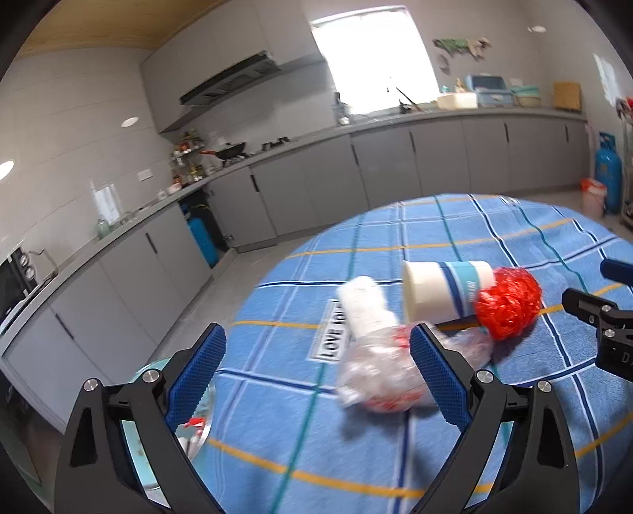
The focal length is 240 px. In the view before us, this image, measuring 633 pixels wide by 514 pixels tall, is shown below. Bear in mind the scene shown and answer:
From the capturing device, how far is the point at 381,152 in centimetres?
158.0

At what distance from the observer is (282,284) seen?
354 mm

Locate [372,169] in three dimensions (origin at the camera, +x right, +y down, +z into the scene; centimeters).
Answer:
(39.9, -66.0, 165.7)

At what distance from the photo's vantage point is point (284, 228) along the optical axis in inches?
79.90

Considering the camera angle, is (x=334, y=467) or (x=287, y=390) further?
(x=287, y=390)

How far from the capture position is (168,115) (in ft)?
5.849

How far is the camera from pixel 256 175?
1.810 m

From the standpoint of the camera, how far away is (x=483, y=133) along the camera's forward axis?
132.8 cm

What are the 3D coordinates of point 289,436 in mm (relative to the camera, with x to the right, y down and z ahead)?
(-21, 137, 153)

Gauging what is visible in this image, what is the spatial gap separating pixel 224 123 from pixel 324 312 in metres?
2.552

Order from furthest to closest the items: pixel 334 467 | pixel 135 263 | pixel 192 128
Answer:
1. pixel 192 128
2. pixel 135 263
3. pixel 334 467

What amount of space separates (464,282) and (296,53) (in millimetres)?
2094

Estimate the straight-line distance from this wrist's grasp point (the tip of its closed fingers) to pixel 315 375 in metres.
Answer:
0.103

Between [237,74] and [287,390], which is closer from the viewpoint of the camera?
[287,390]

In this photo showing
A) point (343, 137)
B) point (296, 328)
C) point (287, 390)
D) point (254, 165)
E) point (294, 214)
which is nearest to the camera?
point (287, 390)

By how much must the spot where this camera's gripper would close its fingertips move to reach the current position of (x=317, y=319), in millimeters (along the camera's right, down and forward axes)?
(0, 33, 145)

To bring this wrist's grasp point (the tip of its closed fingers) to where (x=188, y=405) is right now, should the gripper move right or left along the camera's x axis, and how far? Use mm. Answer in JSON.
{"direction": "left", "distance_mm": 45}

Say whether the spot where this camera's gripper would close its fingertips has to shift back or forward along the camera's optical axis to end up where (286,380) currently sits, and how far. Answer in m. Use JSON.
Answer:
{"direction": "forward", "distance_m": 0.076}

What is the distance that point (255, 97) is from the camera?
1.956m

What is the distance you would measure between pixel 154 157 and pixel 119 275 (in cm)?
150.1

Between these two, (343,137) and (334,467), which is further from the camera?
(343,137)

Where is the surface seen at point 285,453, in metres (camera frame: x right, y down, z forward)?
(-0.024, 0.145, 0.139)

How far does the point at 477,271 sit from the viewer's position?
189mm

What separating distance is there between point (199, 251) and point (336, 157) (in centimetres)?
124.1

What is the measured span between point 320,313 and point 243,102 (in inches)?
97.60

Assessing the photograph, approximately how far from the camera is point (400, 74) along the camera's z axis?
1648 mm

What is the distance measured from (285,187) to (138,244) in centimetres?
114.8
